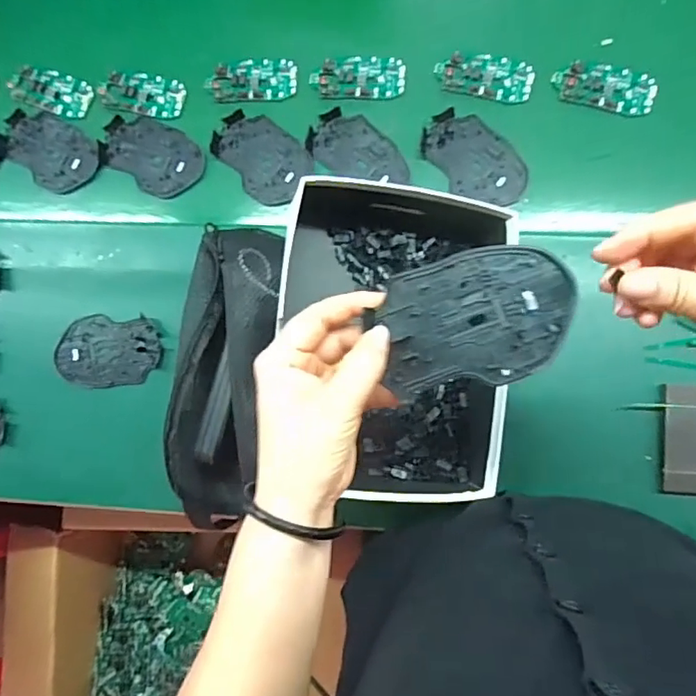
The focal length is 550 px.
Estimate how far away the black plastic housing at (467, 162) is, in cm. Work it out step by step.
Edge pixels: (425, 126), (518, 201)
Physical span: about 12.3 cm
Apparent span = sqrt((518 - 425)^2 + (201 - 126)^2) = 119 px
Distance = focal length * physical span / apparent span = 550 * 12.3 / 119 = 56.8 cm
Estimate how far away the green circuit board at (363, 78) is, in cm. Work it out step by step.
Edge pixels: (309, 78), (406, 78)
Physical span: about 10.2 cm
Apparent span = 406 - 309 = 97 px
Distance = focal length * physical span / apparent span = 550 * 10.2 / 97 = 57.8 cm
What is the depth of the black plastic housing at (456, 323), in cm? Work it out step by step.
Edge pixels: (363, 330), (562, 265)
Physical span: about 11.8 cm
Apparent span = sqrt((562 - 363)^2 + (330 - 265)^2) = 209 px
Distance = focal length * physical span / apparent span = 550 * 11.8 / 209 = 31.1 cm
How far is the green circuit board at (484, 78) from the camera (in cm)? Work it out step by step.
Edge pixels: (435, 66), (533, 86)
Physical span: about 10.3 cm
Apparent span = sqrt((533 - 435)^2 + (86 - 66)^2) = 100 px
Distance = focal length * physical span / apparent span = 550 * 10.3 / 100 = 56.6 cm
